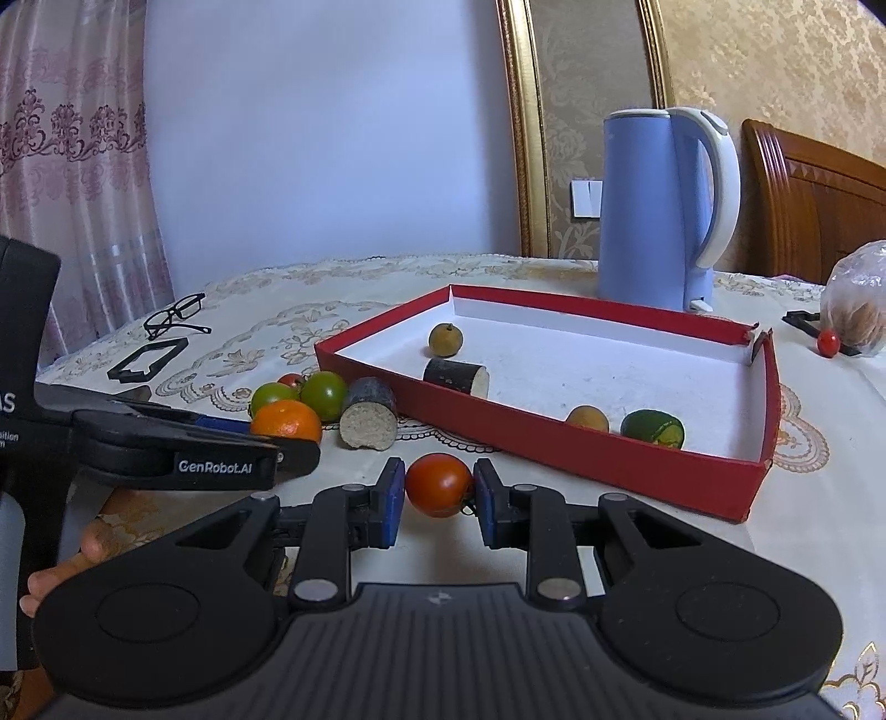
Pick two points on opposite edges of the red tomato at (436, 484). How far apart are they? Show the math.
Physical size ≈ 2.2 cm
Endpoints: (423, 513), (451, 455)
Size in the image = √((451 - 423)² + (513 - 455)²) = 64 px
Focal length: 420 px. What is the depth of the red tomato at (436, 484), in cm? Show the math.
Distance from the camera = focal length · physical size / size in the image = 420 · 2.2 / 64 = 14.4 cm
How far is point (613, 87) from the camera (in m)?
0.752
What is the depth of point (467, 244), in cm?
107.3
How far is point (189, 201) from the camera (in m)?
1.132
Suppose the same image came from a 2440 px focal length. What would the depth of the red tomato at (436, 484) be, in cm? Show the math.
Distance from the camera = focal length · physical size / size in the image = 2440 · 2.2 / 64 = 83.9 cm
